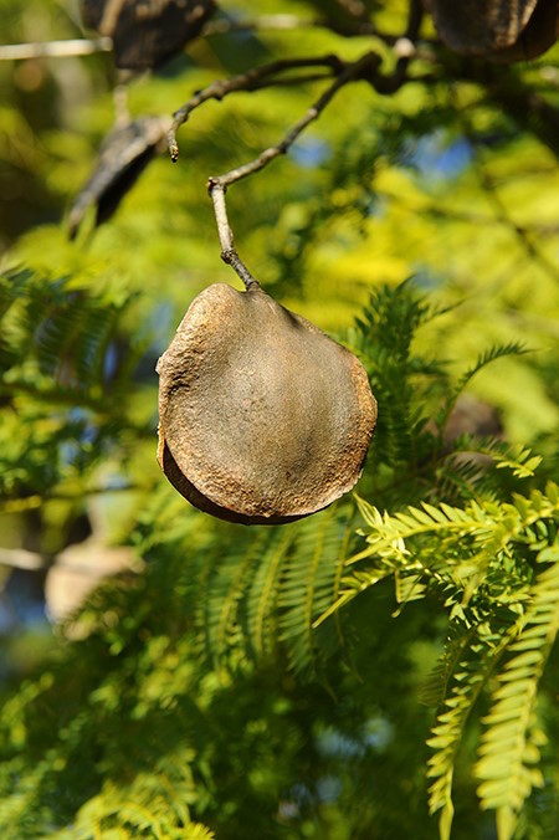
Input: Exceeds 3 inches in width: the dried pod husk @ (260, 410)?
Output: no
Input: what depth is the dried pod husk @ (260, 410) at
I need it in inches.
Output: 13.5
